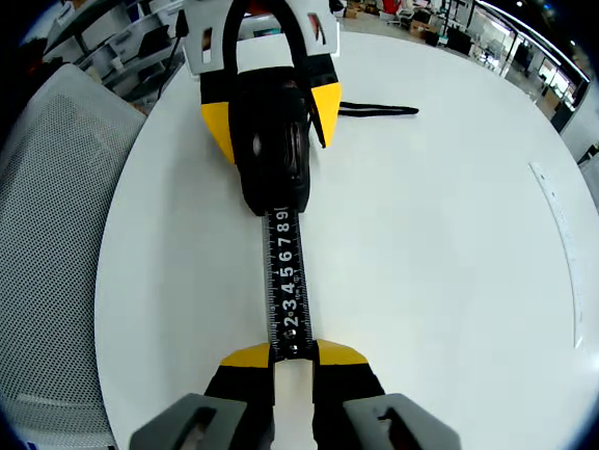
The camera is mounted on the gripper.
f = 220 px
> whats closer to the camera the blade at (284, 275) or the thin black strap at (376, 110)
The blade
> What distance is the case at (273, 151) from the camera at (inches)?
4.4 inches
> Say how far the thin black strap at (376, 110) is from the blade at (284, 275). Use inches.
7.6 inches
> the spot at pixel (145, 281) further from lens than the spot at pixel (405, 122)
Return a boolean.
False
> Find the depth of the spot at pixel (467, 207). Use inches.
6.1 inches
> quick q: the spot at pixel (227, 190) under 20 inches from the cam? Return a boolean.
True
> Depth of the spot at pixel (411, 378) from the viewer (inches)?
4.0 inches
